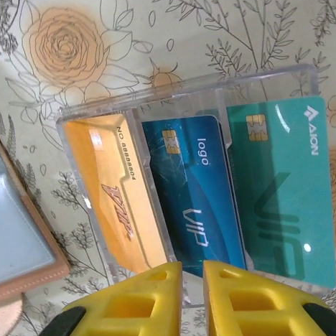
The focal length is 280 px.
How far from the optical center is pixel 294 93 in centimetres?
15.7

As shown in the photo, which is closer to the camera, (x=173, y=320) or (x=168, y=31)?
(x=173, y=320)

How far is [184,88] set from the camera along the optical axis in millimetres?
156

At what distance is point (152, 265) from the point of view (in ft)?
0.484

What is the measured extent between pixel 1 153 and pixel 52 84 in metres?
0.049

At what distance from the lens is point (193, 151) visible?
0.118m

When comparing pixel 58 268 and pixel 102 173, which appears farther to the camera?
pixel 58 268

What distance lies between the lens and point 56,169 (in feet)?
0.559

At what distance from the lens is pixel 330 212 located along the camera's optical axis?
105 millimetres

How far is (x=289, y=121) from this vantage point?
0.103 m

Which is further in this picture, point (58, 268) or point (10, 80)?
point (58, 268)

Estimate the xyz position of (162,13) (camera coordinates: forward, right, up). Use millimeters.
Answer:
(145, -3, 80)

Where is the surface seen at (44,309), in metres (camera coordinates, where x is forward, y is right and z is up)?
(0.201, -0.086, -0.099)

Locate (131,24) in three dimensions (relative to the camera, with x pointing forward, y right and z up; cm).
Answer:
(14.7, -1.9, 7.5)

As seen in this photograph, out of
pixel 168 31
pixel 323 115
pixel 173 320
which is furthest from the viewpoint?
pixel 168 31

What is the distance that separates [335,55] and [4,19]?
0.177 meters

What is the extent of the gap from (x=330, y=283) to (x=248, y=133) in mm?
75

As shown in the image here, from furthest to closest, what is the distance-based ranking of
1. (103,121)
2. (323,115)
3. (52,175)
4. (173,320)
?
(52,175), (103,121), (323,115), (173,320)

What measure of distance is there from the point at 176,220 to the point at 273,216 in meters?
0.048

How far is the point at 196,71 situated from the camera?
0.153m

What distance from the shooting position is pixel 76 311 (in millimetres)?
63

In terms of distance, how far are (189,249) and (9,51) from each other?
139 millimetres

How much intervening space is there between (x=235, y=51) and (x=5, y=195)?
0.150m
